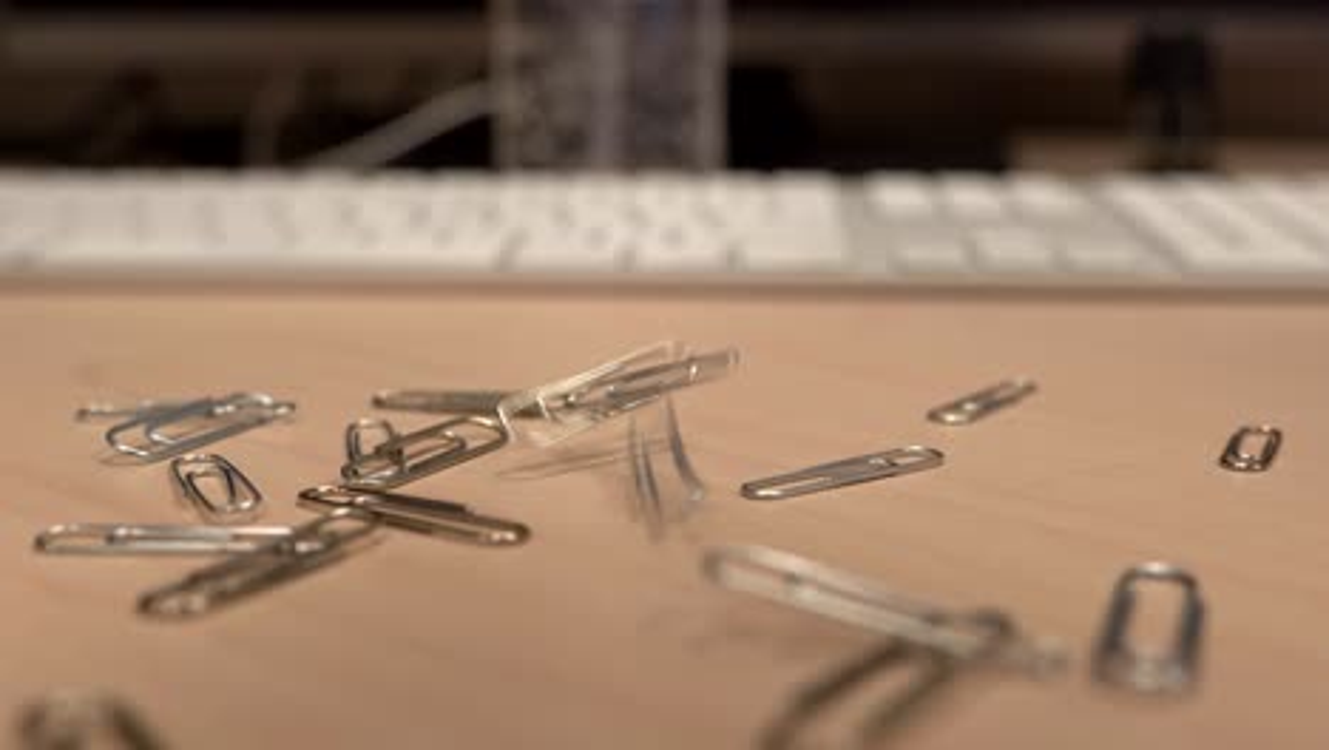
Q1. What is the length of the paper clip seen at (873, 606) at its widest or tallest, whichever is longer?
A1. 3.1 cm end to end.

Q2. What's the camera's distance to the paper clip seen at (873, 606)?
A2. Roughly 19.6 cm.

